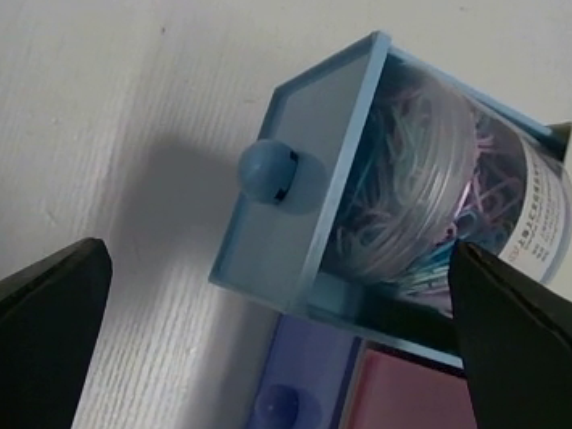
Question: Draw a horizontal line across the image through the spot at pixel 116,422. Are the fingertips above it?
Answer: yes

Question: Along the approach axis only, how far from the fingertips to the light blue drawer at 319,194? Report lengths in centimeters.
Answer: 1.8 cm

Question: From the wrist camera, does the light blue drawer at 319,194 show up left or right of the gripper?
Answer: right

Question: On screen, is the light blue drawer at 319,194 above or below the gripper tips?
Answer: above

